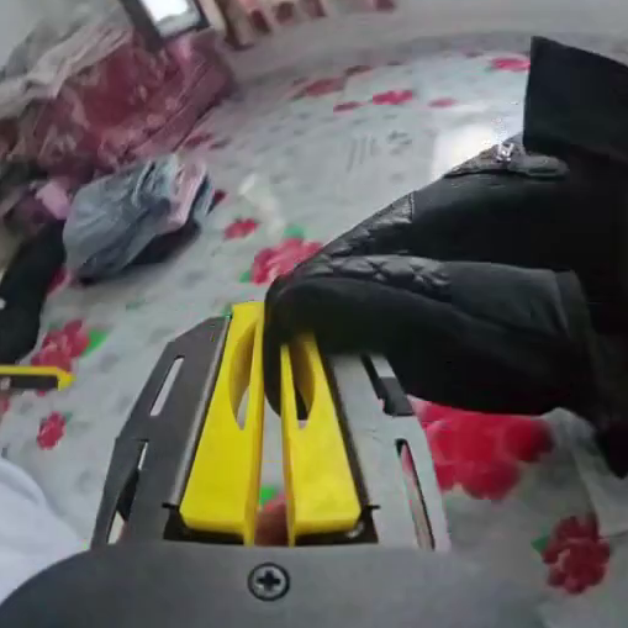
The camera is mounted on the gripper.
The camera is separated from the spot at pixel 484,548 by 36.8cm.
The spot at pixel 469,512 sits 40.5cm from the camera.
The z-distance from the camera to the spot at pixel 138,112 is 144.5cm.
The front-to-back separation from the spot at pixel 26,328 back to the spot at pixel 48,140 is 22.0cm.
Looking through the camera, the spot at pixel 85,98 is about 117.5cm away.
